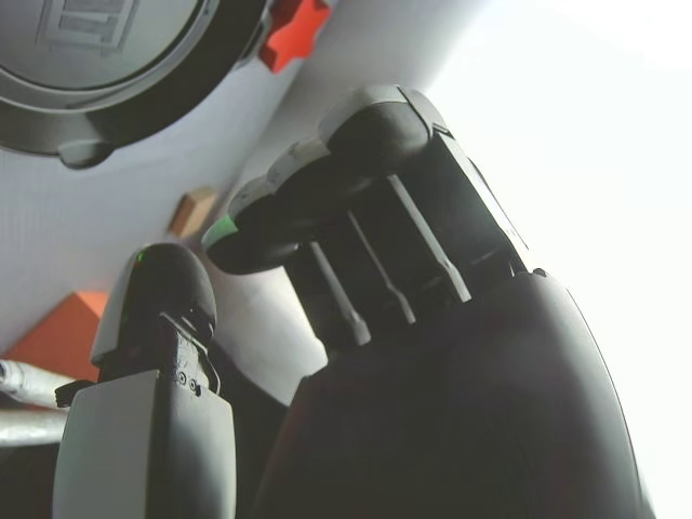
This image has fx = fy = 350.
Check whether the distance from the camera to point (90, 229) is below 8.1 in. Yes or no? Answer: No.
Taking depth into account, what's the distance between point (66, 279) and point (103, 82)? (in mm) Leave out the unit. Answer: 197
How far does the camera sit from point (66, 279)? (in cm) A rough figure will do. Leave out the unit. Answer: 30
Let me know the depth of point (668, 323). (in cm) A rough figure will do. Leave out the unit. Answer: 39
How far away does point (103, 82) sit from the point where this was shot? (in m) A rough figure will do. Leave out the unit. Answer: 0.18
